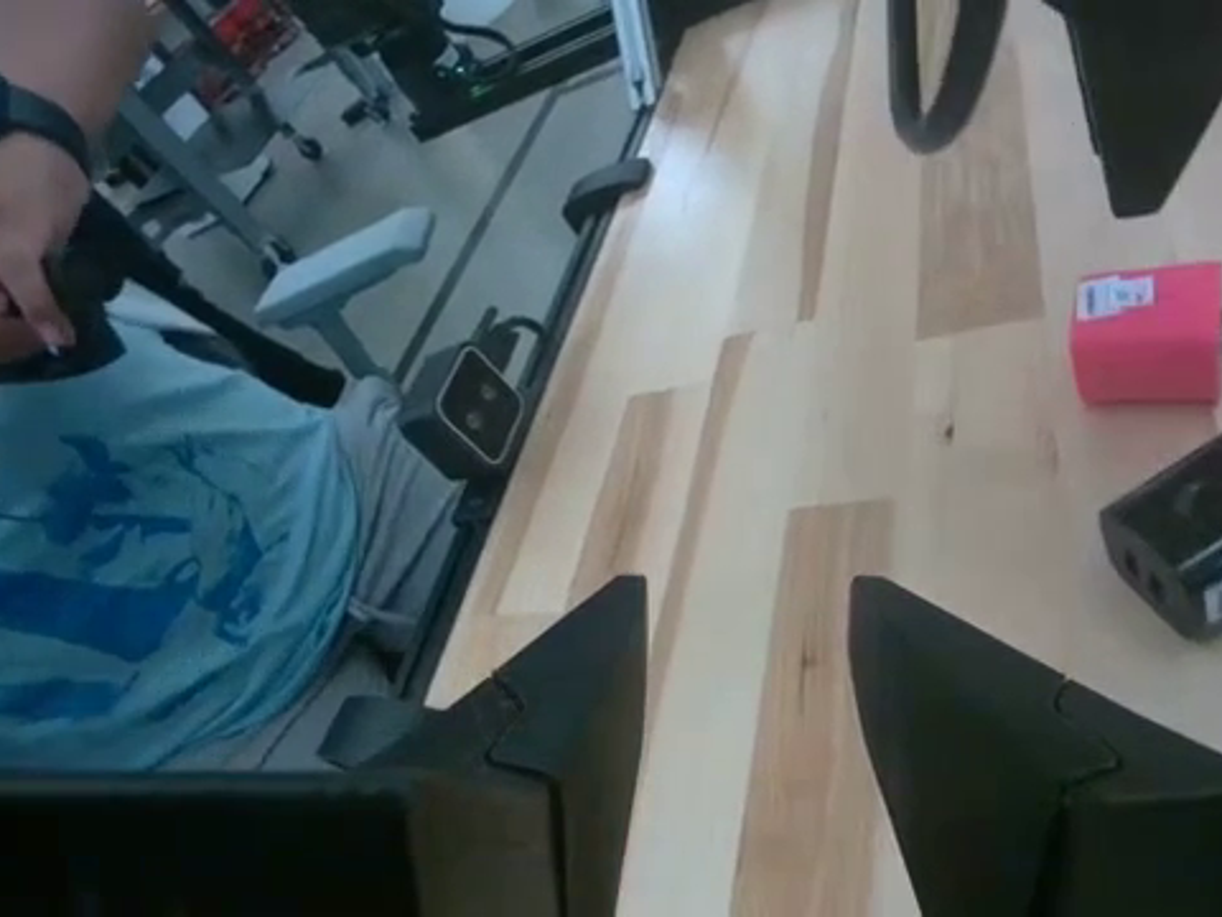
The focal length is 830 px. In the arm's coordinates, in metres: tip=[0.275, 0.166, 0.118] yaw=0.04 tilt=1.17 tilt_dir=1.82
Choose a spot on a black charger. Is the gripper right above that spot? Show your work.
Black charger: at (1220, 533)
Going straight down, the gripper lands at: (959, 896)
Gap right in the picture: about 0.080 m
Gap up in the picture: about 0.060 m
Picture right, in the arm's axes = (cos(yaw), sin(yaw)) = (cos(0.04), sin(0.04)) = (0.999, 0.040)
Picture up, in the arm's axes = (-sin(yaw), cos(yaw)) = (-0.040, 0.999)
Move = gap right * picture right + gap up * picture up = 0.080 * (0.999, 0.040) + 0.060 * (-0.040, 0.999) = (0.078, 0.063) m
Target = tip + move = (0.275, 0.166) + (0.078, 0.063) = (0.353, 0.229) m
Distance to move = sqrt(0.078^2 + 0.063^2) = 0.100 m
Lined up (within 0.02 m)? 0.100 >= 0.02, so no
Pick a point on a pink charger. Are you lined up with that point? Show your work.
Pink charger: at (1154, 345)
Going straight down, the gripper lands at: (959, 896)
Gap right in the picture: about 0.091 m
Gap up in the picture: about 0.127 m
Picture right, in the arm's axes = (cos(yaw), sin(yaw)) = (cos(0.04), sin(0.04)) = (0.999, 0.040)
Picture up, in the arm's axes = (-sin(yaw), cos(yaw)) = (-0.040, 0.999)
Move = gap right * picture right + gap up * picture up = 0.091 * (0.999, 0.040) + 0.127 * (-0.040, 0.999) = (0.086, 0.131) m
Target = tip + move = (0.275, 0.166) + (0.086, 0.131) = (0.361, 0.297) m
Distance to move = sqrt(0.086^2 + 0.131^2) = 0.157 m
Lined up (within 0.02 m)? 0.157 >= 0.02, so no
